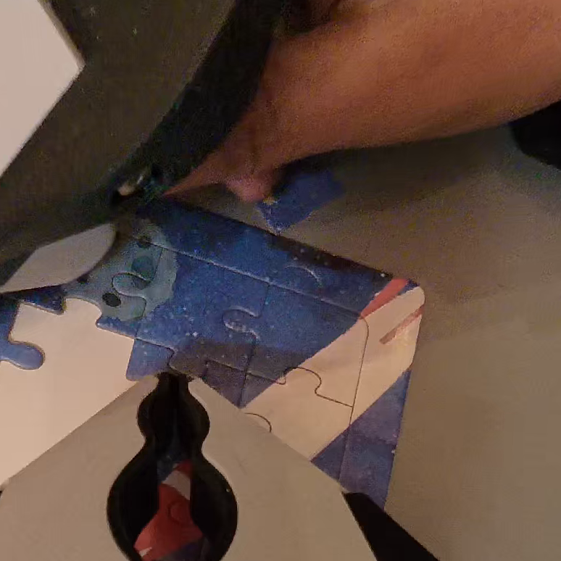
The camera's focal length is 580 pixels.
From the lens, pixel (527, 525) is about 16.6 cm away.
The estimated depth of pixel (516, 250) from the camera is 20.4 cm.
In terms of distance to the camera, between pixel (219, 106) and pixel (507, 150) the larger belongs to pixel (507, 150).
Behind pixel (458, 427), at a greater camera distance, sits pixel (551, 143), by 3.8 cm.
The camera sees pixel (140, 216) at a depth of 16.9 cm.
